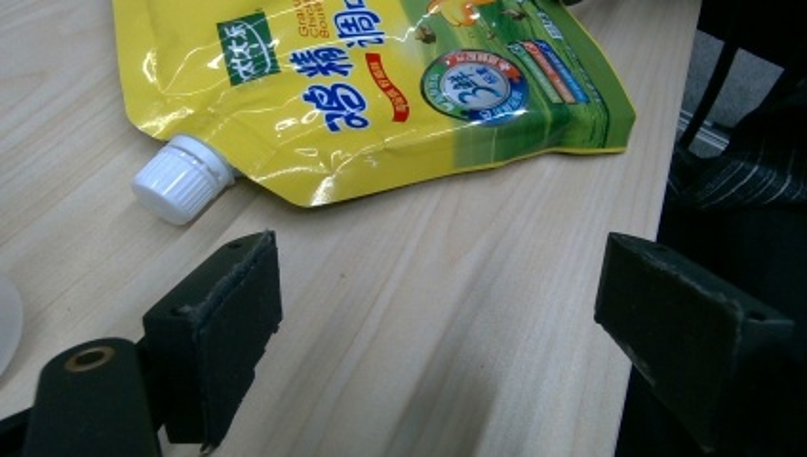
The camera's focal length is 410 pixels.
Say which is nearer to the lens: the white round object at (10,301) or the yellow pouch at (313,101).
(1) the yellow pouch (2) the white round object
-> (2)
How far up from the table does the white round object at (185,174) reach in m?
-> 0.016 m
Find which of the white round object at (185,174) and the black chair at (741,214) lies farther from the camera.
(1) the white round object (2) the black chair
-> (2)
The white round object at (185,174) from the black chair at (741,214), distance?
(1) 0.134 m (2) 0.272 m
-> (2)
